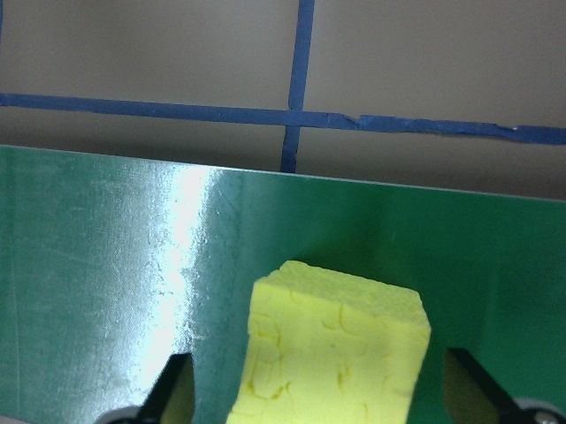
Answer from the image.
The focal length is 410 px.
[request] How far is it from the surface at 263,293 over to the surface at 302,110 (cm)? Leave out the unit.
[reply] 15.1
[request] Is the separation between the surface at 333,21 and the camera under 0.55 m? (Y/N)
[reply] Y.
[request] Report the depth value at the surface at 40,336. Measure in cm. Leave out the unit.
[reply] 22.7
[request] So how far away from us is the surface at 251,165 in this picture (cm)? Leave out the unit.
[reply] 27.1
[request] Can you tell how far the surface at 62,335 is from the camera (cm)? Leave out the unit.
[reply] 22.5
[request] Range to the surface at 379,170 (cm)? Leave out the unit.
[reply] 25.5
